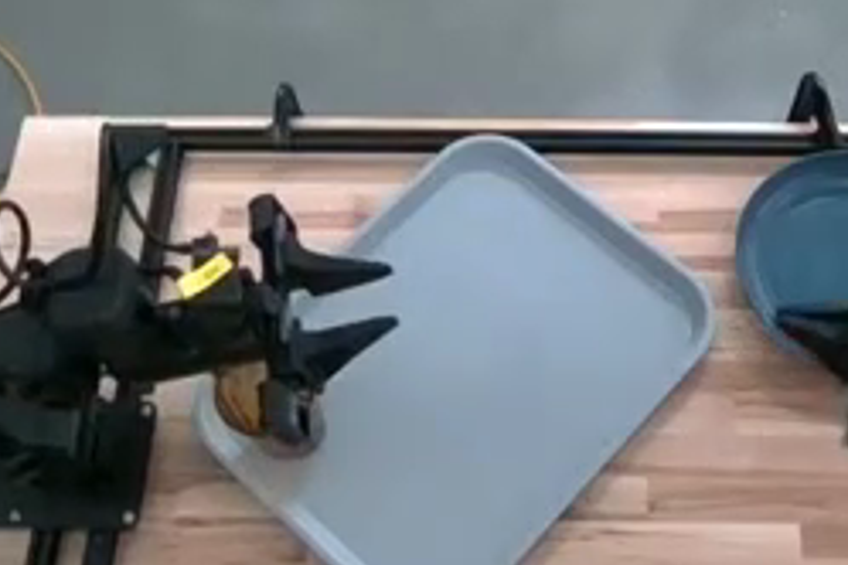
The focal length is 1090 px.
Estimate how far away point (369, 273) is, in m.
0.780
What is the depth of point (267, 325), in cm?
77.6
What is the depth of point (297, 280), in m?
0.796
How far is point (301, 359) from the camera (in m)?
0.739
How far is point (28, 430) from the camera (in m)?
0.881
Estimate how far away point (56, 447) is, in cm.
89.5
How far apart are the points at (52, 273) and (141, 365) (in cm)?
9.3
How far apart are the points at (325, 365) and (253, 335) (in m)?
0.057
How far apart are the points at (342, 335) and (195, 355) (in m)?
0.104
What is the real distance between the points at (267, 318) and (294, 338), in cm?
4.6
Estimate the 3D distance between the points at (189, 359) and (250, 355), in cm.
4.3
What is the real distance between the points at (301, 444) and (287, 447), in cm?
1.1
